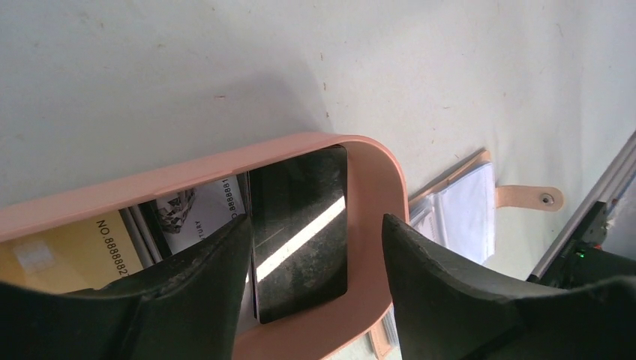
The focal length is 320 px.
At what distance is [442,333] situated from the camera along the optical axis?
7.4 cm

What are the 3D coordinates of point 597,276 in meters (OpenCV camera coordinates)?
(0.326, 0.112, 0.374)

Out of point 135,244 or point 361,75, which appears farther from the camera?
point 361,75

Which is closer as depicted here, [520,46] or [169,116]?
[169,116]

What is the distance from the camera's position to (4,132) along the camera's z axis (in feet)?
0.354

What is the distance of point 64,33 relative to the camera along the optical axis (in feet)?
0.366

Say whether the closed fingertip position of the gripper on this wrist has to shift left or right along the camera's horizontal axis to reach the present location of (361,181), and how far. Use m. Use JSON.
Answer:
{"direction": "right", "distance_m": 0.024}

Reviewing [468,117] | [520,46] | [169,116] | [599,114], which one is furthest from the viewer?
[599,114]

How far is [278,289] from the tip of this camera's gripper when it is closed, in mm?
43

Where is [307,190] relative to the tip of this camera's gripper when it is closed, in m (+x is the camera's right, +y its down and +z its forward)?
(-0.005, -0.013, 0.008)

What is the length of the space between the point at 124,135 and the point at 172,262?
6.7cm

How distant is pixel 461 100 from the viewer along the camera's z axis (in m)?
0.238

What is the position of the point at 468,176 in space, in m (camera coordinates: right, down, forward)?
(0.119, -0.004, 0.256)

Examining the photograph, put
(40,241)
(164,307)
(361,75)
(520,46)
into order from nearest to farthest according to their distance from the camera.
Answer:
(164,307)
(40,241)
(361,75)
(520,46)

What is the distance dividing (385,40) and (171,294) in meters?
0.176

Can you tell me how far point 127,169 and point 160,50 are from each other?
50mm

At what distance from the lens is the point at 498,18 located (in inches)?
9.60

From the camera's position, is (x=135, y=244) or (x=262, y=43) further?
(x=262, y=43)

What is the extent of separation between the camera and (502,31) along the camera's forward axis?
0.818 ft

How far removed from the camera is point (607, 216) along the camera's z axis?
0.451m

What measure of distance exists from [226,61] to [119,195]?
73 millimetres

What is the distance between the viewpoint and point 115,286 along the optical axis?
0.228 feet

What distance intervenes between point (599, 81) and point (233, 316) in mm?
464

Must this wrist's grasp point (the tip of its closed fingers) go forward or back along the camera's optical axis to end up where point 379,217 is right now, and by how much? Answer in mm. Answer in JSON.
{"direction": "forward", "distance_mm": 25}

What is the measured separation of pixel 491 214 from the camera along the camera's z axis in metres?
0.278

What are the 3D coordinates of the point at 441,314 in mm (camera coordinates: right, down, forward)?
(29, 31, 75)

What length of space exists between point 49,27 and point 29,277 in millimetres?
85
